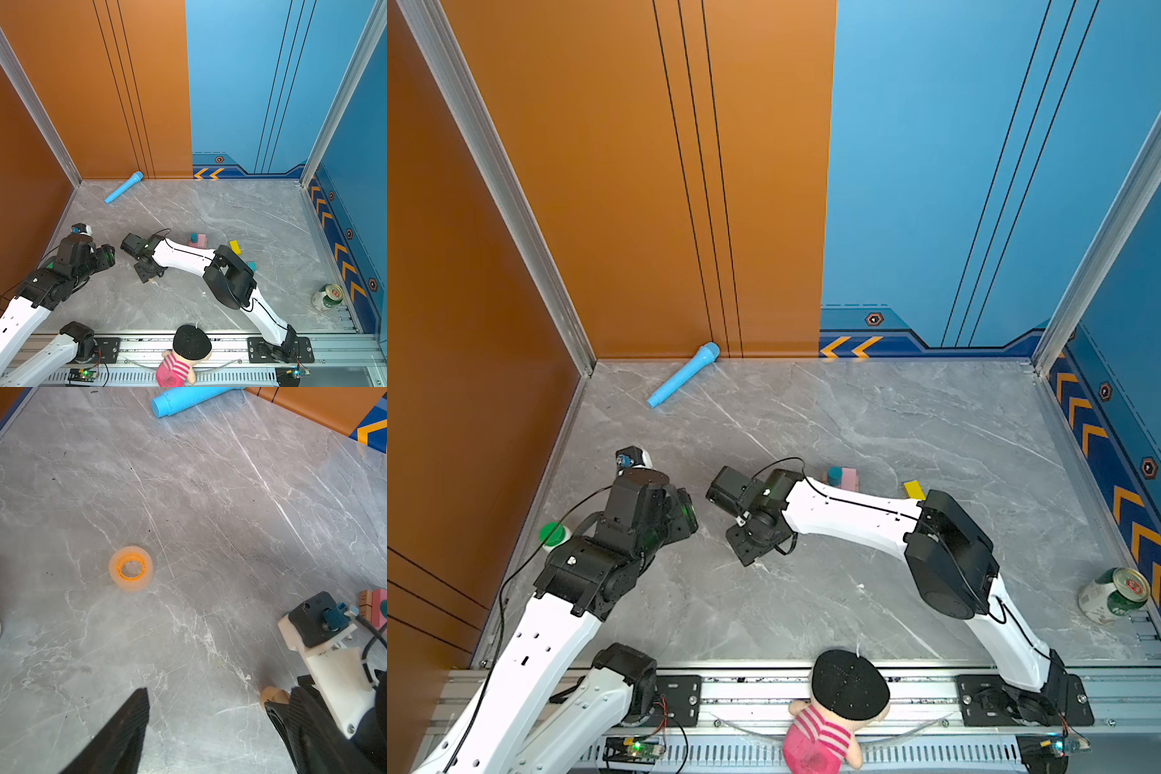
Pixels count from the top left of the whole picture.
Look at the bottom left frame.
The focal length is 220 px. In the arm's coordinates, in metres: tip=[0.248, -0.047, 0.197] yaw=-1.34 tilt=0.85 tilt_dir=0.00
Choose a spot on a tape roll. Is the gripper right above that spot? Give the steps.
Tape roll: at (130, 568)
Spot straight below the gripper: (178, 676)
Error right in the image ≈ -0.069 m
Error up in the image ≈ 0.124 m
Image right, in the arm's axes = (cos(yaw), sin(yaw)) = (cos(-1.34), sin(-1.34)) = (0.229, -0.973)
Image up, in the arm's axes = (-sin(yaw), cos(yaw)) = (0.973, 0.229)
Move = error right · image right + error up · image up = -0.069 · (0.229, -0.973) + 0.124 · (0.973, 0.229) = (0.105, 0.096) m
Goal = tip + move = (0.248, -0.047) + (0.105, 0.096) = (0.353, 0.049) m
Length of the move = √(0.105² + 0.096²) = 0.142 m
Lined up (within 0.02 m)? 0.142 ≥ 0.02, so no
